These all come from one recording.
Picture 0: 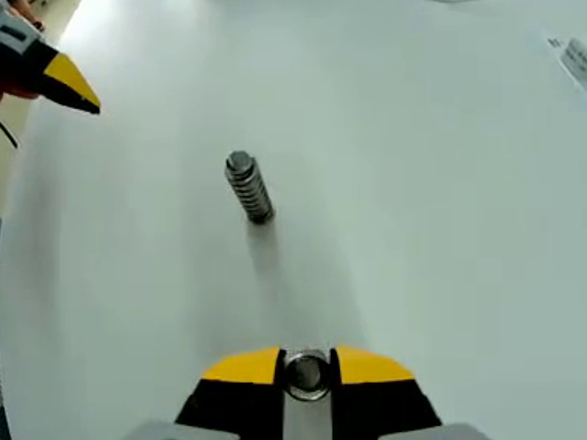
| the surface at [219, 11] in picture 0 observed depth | 28.4cm |
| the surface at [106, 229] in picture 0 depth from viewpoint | 19.8cm |
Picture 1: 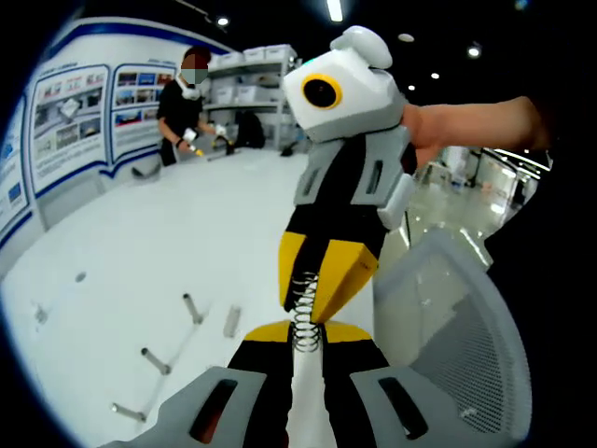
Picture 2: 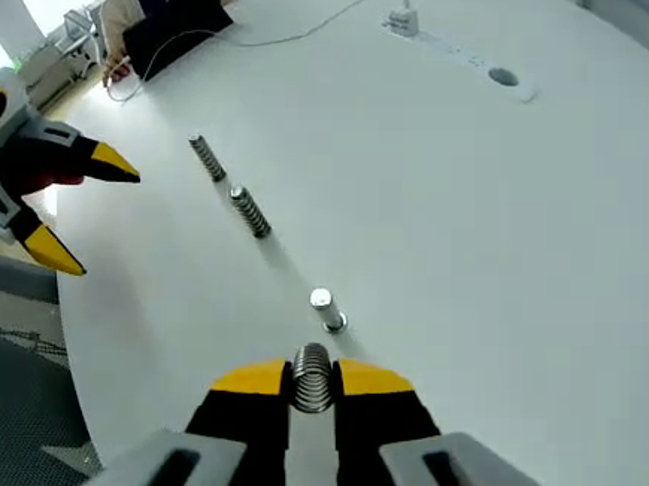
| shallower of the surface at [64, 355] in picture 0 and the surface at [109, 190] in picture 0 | the surface at [64, 355] in picture 0 |
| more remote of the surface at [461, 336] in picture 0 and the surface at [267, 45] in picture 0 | the surface at [267, 45] in picture 0 |
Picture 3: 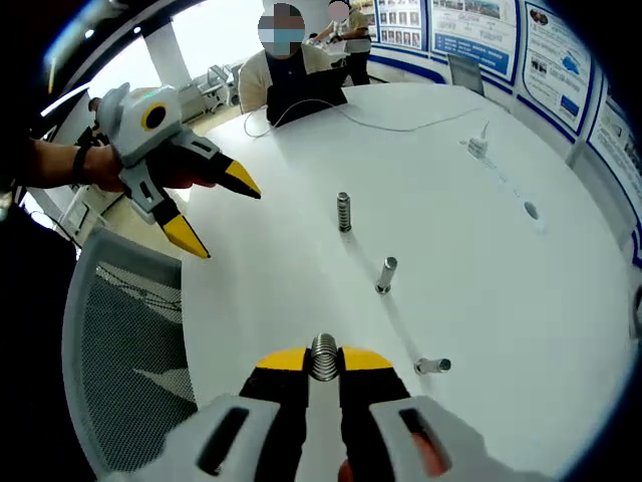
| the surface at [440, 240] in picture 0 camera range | 17.6cm |
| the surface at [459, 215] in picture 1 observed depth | 304.0cm |
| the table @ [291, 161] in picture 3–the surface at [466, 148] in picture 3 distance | 37.3cm |
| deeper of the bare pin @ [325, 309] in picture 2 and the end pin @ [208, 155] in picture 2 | the end pin |
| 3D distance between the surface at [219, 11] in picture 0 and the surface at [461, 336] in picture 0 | 35.2cm |
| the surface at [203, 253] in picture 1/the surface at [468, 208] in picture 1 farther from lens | the surface at [468, 208] in picture 1 |
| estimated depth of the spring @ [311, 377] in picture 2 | 10.8cm |
